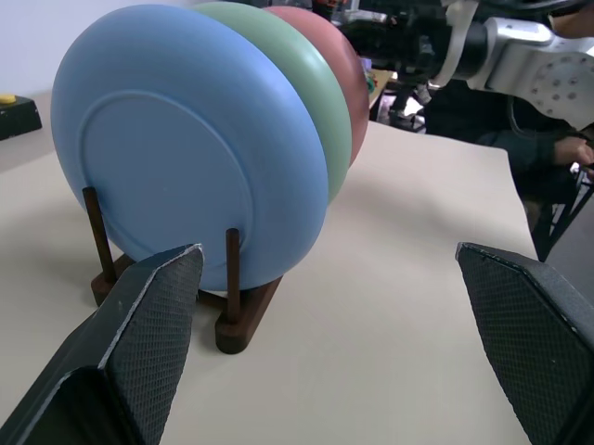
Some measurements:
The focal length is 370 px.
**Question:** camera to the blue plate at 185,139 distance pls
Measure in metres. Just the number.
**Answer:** 0.193

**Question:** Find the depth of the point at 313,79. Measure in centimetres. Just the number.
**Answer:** 23.3

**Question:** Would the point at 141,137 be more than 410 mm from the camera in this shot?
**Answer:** no

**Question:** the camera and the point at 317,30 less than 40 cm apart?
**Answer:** yes

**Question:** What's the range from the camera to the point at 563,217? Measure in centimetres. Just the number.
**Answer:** 104.8

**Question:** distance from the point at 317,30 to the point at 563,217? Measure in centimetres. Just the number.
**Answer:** 108.5

